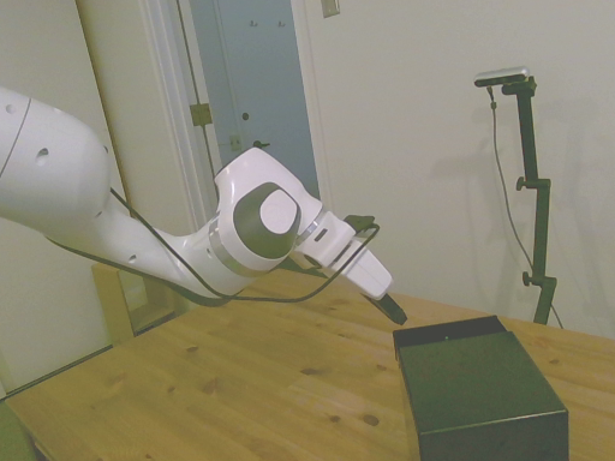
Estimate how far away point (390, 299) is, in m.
0.71
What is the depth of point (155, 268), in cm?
56.2
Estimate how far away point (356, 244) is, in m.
0.61
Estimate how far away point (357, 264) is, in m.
0.60
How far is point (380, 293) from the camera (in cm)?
60.7
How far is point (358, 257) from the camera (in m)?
0.60
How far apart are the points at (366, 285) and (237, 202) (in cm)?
19.1
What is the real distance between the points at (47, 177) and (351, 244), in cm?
34.1
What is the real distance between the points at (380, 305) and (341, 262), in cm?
13.3
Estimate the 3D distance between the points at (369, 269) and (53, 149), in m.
0.36
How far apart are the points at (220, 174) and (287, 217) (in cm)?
11.3
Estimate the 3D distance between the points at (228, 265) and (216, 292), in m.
0.06
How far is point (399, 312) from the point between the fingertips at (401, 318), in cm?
1.8
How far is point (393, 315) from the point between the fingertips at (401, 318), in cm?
2.4
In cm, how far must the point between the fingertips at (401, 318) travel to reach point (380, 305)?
5.4
